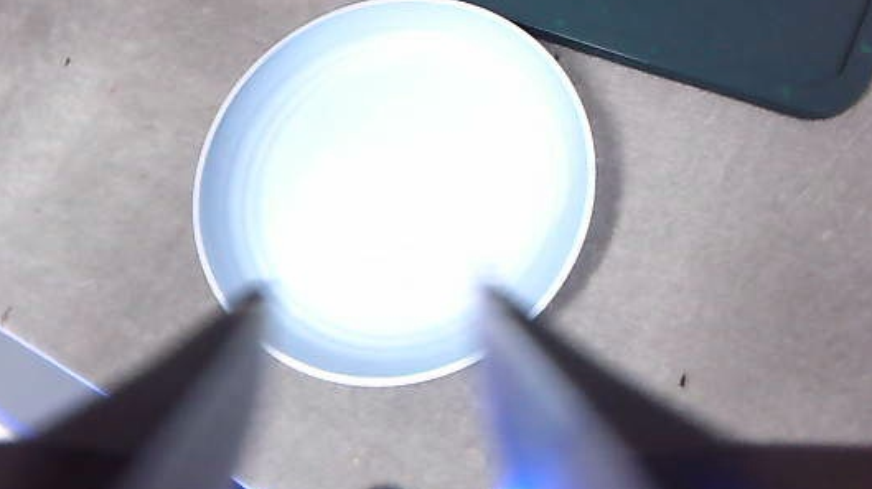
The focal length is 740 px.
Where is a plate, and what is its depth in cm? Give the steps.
Position in the image: (399, 158)
Edges: (262, 56), (490, 283)
Size in pixels = sqrt((490 - 262)^2 + (283 - 56)^2) = 322 px
Actual size ≈ 16.9 cm
Distance = focal length * actual size / size in pixels = 740 * 16.9 / 322 = 38.8 cm
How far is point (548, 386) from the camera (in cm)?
9.3
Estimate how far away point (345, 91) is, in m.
0.405
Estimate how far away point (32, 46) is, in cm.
47.7
